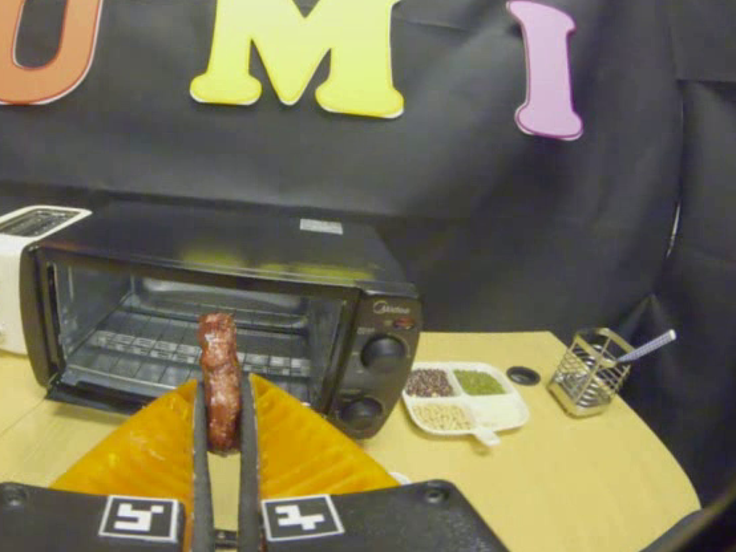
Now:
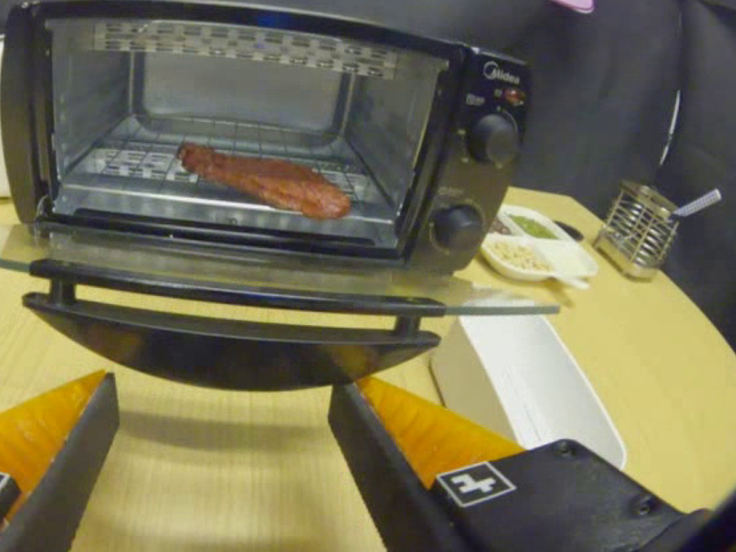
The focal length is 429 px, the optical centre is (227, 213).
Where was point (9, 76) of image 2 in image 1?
[25, 288]
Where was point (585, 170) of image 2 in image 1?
[574, 296]
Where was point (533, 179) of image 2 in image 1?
[510, 318]
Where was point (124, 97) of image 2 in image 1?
[126, 280]
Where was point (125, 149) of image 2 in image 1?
[121, 330]
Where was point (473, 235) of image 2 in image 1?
[373, 418]
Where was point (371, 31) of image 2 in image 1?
[290, 284]
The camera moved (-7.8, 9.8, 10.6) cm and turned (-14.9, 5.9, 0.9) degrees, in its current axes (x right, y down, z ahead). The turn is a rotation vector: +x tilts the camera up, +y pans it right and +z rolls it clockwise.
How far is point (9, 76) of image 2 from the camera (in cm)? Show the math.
Same point in image 1: (25, 288)
Lens distortion: too large to triangulate
Estimated depth ≈ 23.1 cm
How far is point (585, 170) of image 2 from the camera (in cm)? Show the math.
Same point in image 1: (574, 296)
Lens distortion: too large to triangulate
Estimated depth ≈ 63.5 cm
